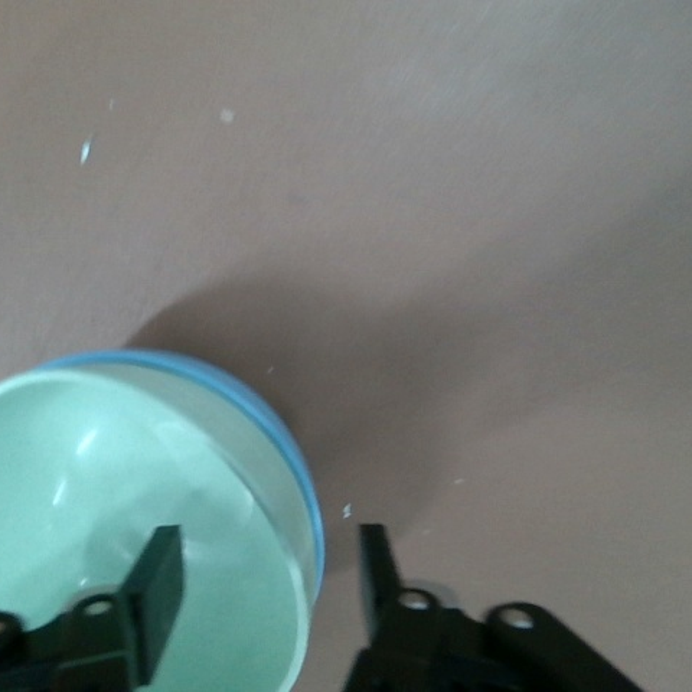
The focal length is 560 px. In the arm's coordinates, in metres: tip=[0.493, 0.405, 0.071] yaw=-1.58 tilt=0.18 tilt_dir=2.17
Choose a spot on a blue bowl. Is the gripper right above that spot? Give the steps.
Blue bowl: pixel (277, 424)
Going straight down, the gripper lands at: (301, 463)
Offset right in the image ≈ -0.004 m
Offset up in the image ≈ 0.026 m
Image right, in the arm's axes = (cos(yaw), sin(yaw)) = (cos(-1.58), sin(-1.58)) = (-0.009, -1.000)
Image up, in the arm's axes = (-sin(yaw), cos(yaw)) = (1.000, -0.009)
Move = offset right × image right + offset up × image up = -0.004 × (-0.009, -1.000) + 0.026 × (1.000, -0.009) = (0.026, 0.004) m
Target = tip + move = (0.493, 0.405) + (0.026, 0.004) = (0.519, 0.409) m
Length of the move = √(0.026² + 0.004²) = 0.026 m
Lined up (within 0.02 m)? 0.026 ≥ 0.02, so no
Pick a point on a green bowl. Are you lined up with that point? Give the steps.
Green bowl: pixel (116, 505)
Going straight down, the gripper lands at: (301, 463)
Offset right in the image ≈ -0.072 m
Offset up in the image ≈ -0.015 m
Image right, in the arm's axes = (cos(yaw), sin(yaw)) = (cos(-1.58), sin(-1.58)) = (-0.009, -1.000)
Image up, in the arm's axes = (-sin(yaw), cos(yaw)) = (1.000, -0.009)
Move = offset right × image right + offset up × image up = -0.072 × (-0.009, -1.000) + (-0.015) × (1.000, -0.009) = (-0.014, 0.072) m
Target = tip + move = (0.493, 0.405) + (-0.014, 0.072) = (0.479, 0.477) m
Length of the move = √((-0.014)² + 0.072²) = 0.073 m
Lined up (within 0.02 m)? 0.073 ≥ 0.02, so no
